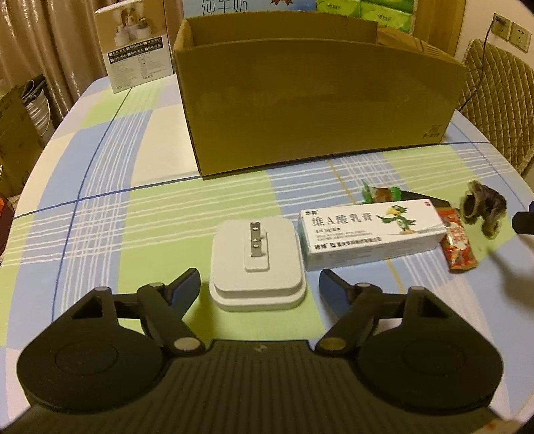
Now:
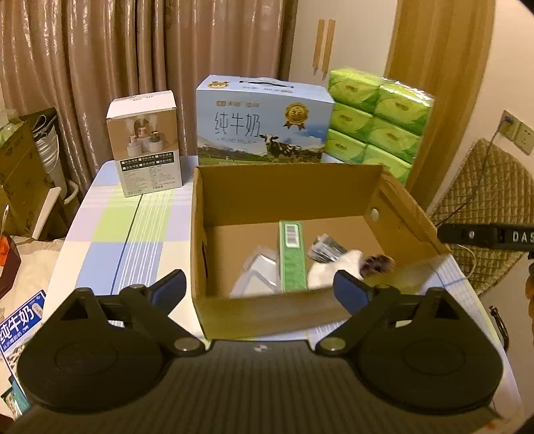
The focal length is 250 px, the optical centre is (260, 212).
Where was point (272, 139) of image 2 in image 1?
hidden
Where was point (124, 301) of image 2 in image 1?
on the gripper
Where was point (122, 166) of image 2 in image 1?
[110, 58]
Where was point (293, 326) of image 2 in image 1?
[311, 141]
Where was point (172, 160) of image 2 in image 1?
[161, 46]
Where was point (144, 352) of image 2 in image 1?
on the gripper
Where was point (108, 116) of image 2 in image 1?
[96, 13]
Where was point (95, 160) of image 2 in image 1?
hidden
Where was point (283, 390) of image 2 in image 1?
on the gripper
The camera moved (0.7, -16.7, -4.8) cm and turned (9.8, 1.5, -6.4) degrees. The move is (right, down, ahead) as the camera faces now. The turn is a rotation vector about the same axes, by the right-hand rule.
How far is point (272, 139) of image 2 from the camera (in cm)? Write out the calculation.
Same point in image 1: hidden, so can't triangulate
Estimated depth ≈ 49.5 cm
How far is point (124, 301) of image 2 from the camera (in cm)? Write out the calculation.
Same point in image 1: it moves with the camera, so can't triangulate
Estimated depth ≈ 7.9 cm
